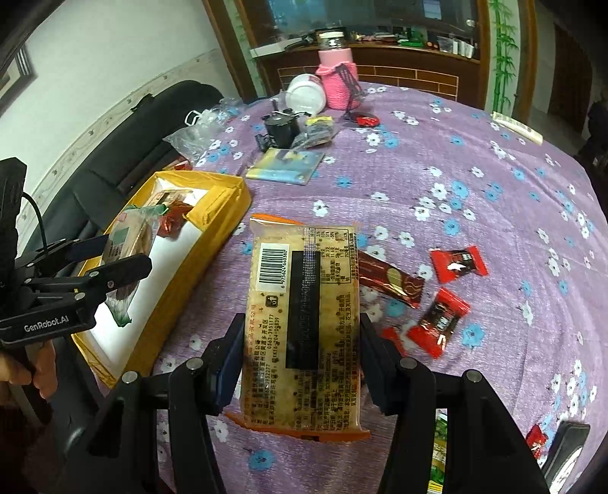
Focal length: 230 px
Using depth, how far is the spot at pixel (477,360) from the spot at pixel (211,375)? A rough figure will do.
Just about 22 cm.
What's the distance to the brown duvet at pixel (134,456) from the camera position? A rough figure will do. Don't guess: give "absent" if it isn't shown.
absent
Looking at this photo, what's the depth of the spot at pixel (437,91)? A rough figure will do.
About 73 cm from the camera.
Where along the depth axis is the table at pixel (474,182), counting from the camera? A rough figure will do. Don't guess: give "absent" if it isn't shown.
The depth is 26 cm.
